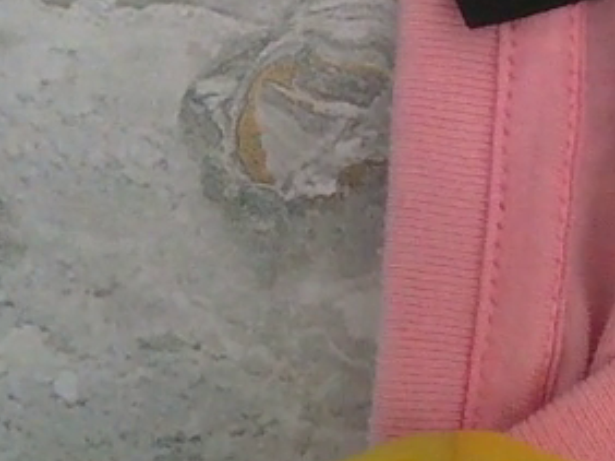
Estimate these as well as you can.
The spot at pixel (142, 7) lies at roughly 4.1 inches from the camera.
The spot at pixel (330, 20) appears at a camera distance of 4.0 inches.
Measured in 3D, the distance from the spot at pixel (443, 256) to the spot at pixel (101, 199) is 1.6 inches.
The distance from the camera to the spot at pixel (90, 121) comes out to 4.1 inches.
The spot at pixel (101, 199) is at a depth of 4.2 inches.
The segment joining the spot at pixel (90, 121) and the spot at pixel (330, 20) has a length of 1.2 inches.
From the viewpoint of this photo, the spot at pixel (443, 256) is 3.9 inches away.
